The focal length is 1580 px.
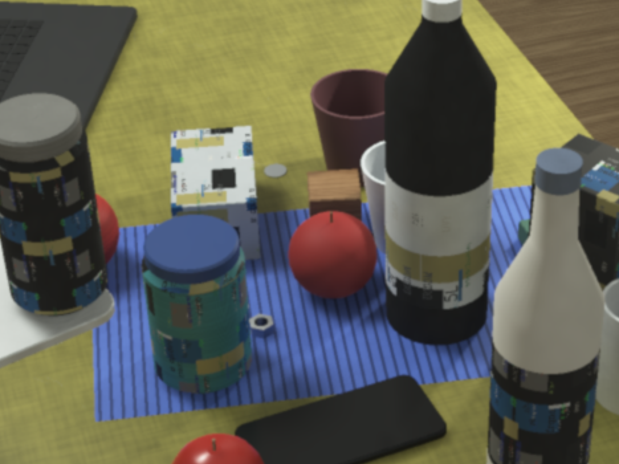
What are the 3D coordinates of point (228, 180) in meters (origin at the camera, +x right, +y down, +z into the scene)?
(-0.073, -0.046, 1.428)

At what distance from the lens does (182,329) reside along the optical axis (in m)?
1.25

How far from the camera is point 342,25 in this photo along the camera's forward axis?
70.09 inches

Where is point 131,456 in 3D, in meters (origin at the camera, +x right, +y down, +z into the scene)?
(-0.140, 0.177, 1.243)

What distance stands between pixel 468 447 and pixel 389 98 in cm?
28.0

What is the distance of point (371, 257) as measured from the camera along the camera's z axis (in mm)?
1363

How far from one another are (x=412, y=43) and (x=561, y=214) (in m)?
0.24

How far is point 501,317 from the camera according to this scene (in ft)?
3.54

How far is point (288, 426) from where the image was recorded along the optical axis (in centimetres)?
125.2

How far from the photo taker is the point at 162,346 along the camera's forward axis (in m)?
1.27

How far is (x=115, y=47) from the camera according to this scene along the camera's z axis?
1735 mm

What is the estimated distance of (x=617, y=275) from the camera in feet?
4.20

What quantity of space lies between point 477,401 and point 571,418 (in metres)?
0.18
